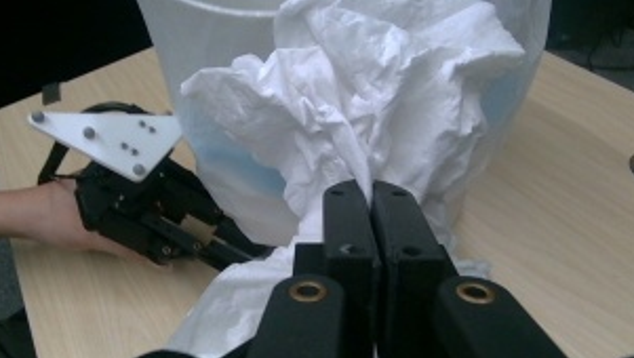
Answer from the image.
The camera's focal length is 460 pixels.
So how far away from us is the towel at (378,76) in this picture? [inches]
approximately 5.0 inches

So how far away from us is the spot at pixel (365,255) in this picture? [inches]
approximately 3.0 inches

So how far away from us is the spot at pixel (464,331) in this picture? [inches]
approximately 2.4 inches

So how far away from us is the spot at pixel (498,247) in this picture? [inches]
approximately 14.5 inches

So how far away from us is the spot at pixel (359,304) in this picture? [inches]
approximately 3.0 inches

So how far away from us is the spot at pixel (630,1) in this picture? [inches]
approximately 64.1 inches

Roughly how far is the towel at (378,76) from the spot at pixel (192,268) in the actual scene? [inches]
approximately 12.0 inches

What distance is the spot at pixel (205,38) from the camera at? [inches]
approximately 7.4 inches

